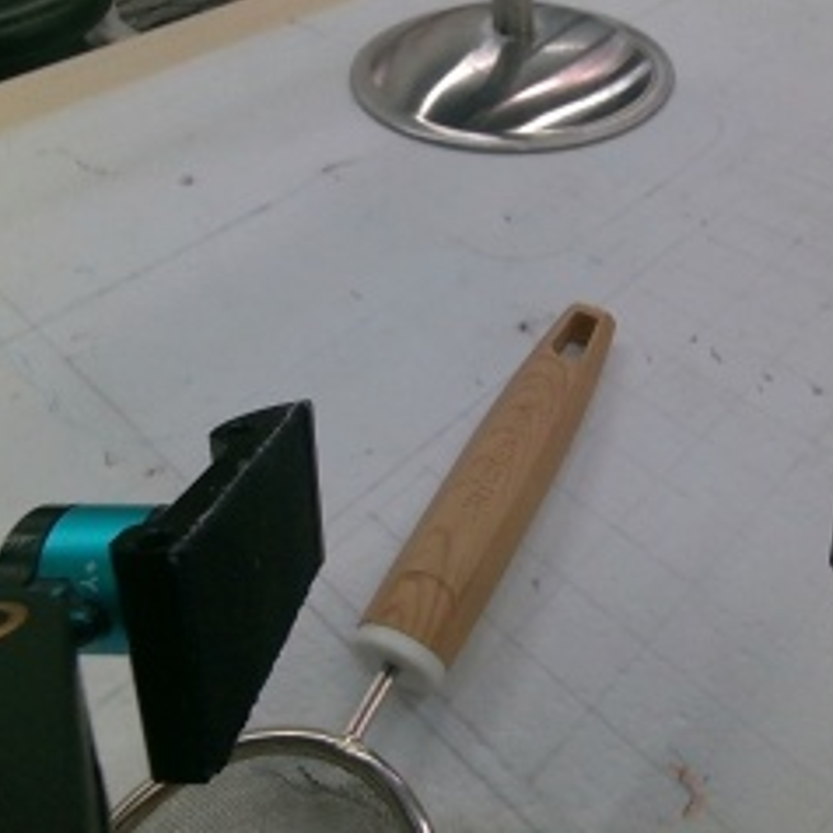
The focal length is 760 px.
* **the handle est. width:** 0.9 inches
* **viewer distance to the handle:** 7.0 inches
